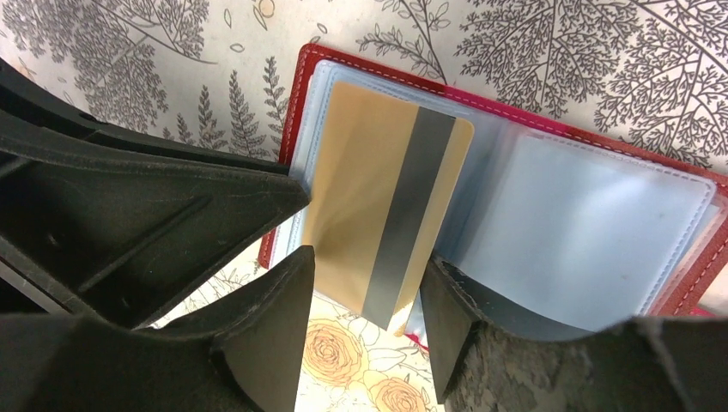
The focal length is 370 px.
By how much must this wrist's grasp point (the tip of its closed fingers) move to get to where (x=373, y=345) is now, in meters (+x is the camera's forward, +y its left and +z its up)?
(0.027, -0.003, -0.046)

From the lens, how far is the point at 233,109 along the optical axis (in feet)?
0.543

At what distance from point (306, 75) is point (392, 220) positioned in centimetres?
6.9

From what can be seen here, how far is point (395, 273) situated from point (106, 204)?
99mm

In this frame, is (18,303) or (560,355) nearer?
(560,355)

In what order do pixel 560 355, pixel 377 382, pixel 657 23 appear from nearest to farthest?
pixel 560 355
pixel 657 23
pixel 377 382

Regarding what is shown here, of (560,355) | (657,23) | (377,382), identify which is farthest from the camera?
(377,382)

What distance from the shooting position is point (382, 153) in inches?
5.05

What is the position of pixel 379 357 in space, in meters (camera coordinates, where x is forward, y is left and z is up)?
(0.177, -0.006, -0.070)

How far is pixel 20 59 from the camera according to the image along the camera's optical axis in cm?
20.0

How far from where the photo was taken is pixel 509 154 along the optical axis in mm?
127

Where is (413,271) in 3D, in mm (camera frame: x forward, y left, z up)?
(133, -16, -22)

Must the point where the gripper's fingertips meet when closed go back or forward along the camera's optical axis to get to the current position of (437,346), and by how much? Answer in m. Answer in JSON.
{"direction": "back", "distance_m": 0.039}

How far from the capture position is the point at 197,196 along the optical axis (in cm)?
12.9

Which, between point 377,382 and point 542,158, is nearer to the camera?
point 542,158

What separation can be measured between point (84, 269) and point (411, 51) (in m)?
0.133

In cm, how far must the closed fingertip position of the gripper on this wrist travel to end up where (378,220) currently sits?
2.1

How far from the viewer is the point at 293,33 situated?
0.483ft

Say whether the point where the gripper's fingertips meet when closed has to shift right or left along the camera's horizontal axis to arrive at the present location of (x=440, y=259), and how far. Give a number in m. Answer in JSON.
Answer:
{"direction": "right", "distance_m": 0.026}

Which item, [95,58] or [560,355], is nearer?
[560,355]

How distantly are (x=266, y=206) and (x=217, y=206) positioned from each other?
17mm

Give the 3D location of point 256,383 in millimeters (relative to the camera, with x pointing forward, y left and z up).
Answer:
(75, 23, -35)

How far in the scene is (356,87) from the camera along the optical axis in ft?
0.420

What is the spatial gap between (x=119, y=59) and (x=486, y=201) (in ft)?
0.601

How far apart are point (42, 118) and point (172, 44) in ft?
0.216

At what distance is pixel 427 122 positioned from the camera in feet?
0.388

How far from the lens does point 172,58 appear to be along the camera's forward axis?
169mm
